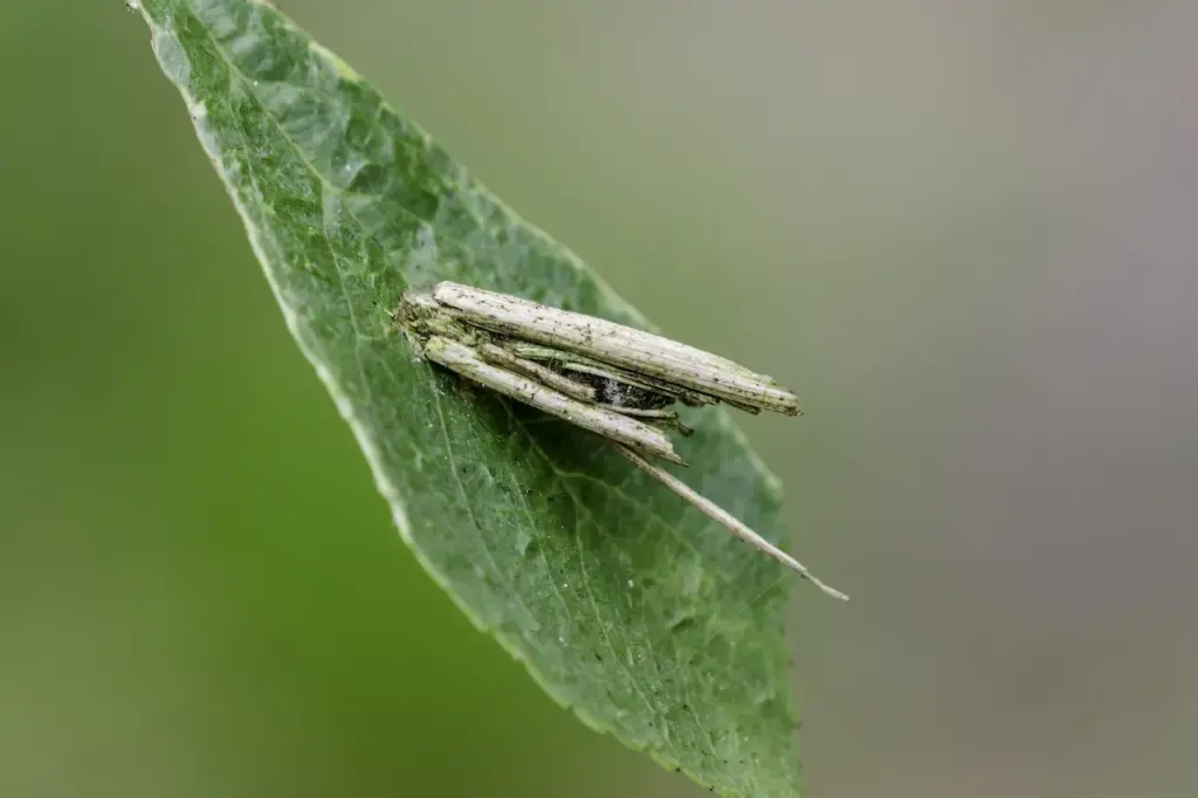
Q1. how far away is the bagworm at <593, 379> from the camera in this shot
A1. About 2.5 centimeters from the camera.

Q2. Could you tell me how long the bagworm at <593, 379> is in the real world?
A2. It measures roughly 1.3 centimeters.

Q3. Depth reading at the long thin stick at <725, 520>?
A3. Roughly 2.5 centimeters from the viewpoint.

